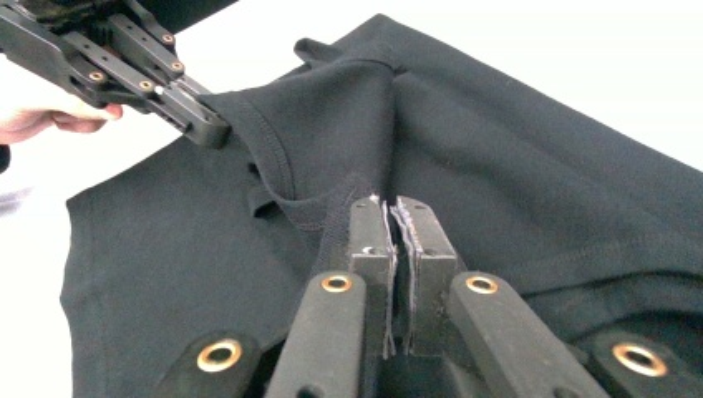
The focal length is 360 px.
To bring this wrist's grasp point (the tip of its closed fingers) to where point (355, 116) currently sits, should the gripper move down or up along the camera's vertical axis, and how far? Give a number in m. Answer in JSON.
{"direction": "up", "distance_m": 0.053}

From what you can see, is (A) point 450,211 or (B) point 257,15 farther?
(B) point 257,15

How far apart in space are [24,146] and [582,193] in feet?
1.598

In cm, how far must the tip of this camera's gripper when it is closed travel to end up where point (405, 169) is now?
12.4

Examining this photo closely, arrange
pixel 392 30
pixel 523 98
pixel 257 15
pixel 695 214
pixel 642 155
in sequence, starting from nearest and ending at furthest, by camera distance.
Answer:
pixel 695 214
pixel 642 155
pixel 523 98
pixel 392 30
pixel 257 15

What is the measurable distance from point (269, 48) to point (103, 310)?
276 mm

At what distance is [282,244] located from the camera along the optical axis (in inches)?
8.61

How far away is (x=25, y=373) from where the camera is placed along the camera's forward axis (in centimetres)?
20.7

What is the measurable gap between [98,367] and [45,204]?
17.7cm

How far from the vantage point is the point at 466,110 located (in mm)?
240

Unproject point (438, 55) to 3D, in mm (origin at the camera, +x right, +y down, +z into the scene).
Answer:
(71, -116, 287)

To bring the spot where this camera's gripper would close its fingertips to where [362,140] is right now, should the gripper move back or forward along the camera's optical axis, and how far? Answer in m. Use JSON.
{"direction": "forward", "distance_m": 0.078}

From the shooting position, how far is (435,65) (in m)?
0.282

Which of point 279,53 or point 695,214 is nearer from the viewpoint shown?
point 695,214

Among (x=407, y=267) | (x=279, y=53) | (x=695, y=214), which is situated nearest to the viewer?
(x=407, y=267)

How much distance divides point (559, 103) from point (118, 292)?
0.987 feet

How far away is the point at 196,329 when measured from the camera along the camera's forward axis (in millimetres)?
198

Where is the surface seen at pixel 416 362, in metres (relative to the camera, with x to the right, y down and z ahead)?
(0.030, 0.072, 0.159)

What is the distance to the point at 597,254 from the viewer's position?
164mm

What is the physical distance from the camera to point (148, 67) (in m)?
0.216

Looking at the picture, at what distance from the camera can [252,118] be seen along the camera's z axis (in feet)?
0.627

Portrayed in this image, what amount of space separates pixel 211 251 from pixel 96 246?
0.095 metres

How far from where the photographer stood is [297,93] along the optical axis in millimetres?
194

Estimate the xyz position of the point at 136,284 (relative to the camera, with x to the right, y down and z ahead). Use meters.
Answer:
(-0.135, 0.053, 0.226)

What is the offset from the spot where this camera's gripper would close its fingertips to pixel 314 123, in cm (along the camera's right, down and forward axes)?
(-2.8, -5.0, 8.2)

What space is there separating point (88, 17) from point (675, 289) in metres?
0.315
